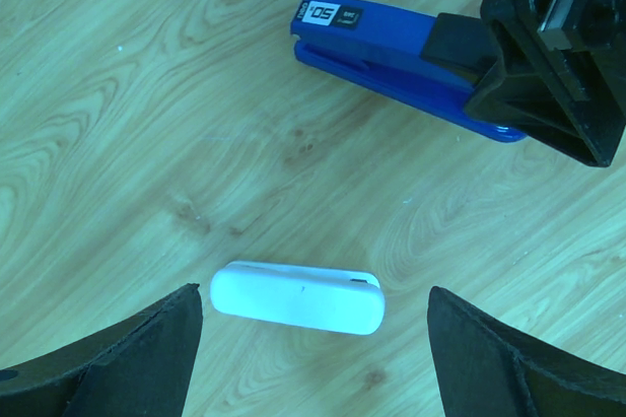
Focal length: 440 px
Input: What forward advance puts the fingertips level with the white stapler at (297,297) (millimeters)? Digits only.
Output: 55
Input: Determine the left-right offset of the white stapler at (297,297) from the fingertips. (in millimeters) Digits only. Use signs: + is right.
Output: -10
